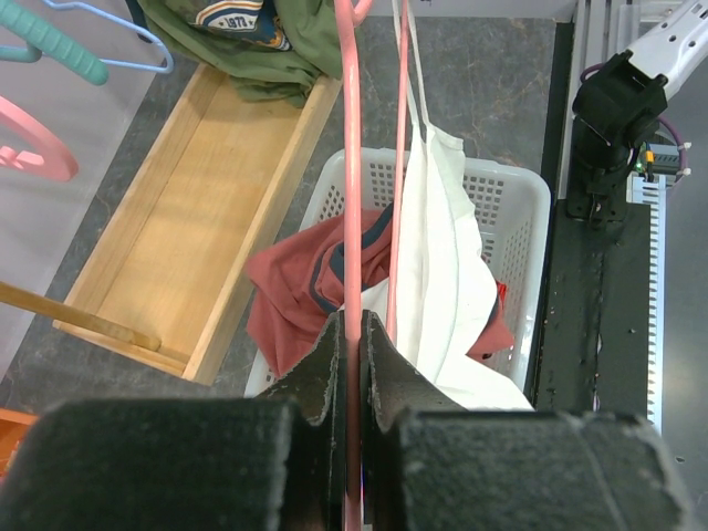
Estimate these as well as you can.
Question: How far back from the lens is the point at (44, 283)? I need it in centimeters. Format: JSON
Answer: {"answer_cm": 67.8}

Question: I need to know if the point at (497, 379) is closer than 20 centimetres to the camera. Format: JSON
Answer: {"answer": false}

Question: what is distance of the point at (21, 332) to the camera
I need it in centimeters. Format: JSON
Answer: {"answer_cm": 65.0}

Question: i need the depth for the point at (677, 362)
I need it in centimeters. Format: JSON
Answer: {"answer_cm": 48.0}

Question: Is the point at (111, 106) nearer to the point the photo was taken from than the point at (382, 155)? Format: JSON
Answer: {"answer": false}

